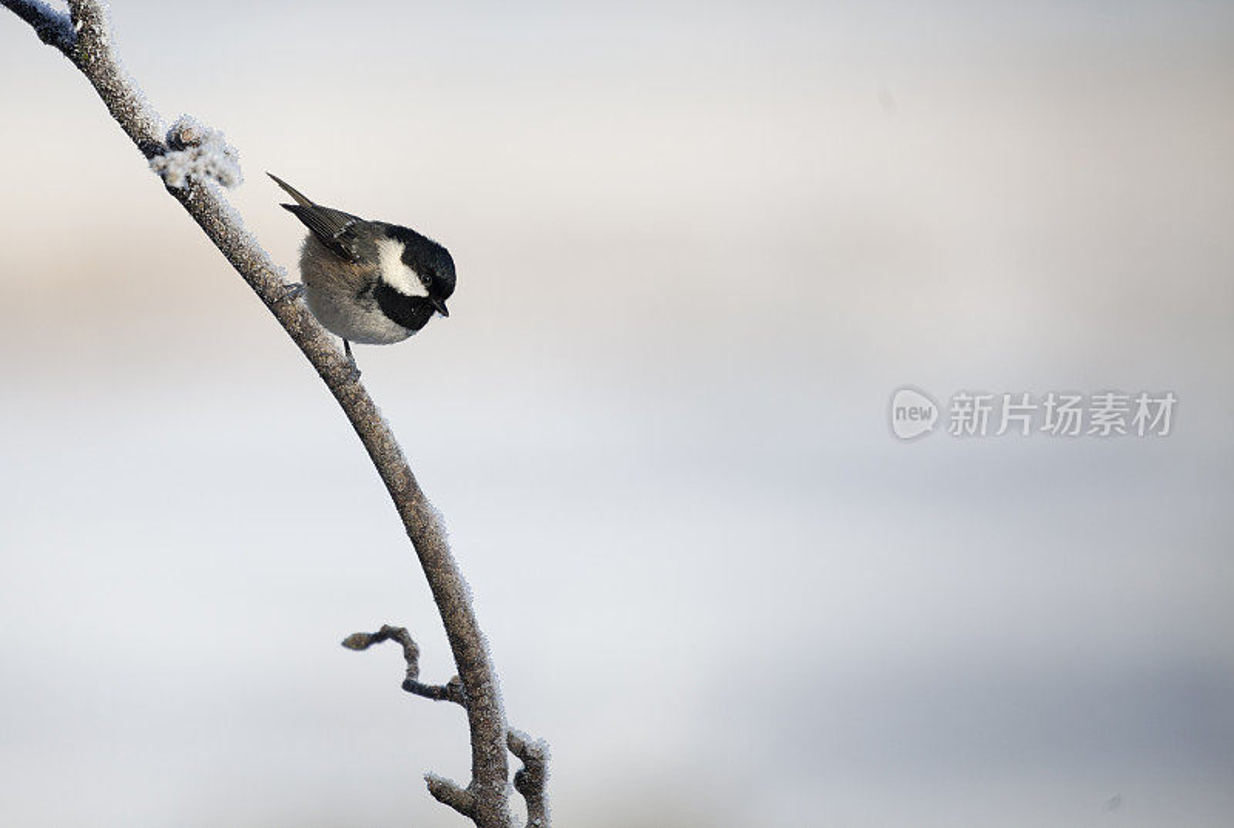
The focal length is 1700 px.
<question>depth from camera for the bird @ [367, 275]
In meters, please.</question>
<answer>0.751 m.</answer>
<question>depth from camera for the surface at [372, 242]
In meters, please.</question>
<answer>0.769 m.</answer>
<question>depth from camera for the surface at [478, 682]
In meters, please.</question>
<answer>0.557 m.</answer>
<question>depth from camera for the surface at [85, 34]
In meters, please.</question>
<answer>0.512 m.</answer>
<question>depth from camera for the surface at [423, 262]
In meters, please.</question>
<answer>0.737 m.</answer>
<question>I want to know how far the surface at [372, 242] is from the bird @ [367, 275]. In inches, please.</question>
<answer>1.0 in.</answer>
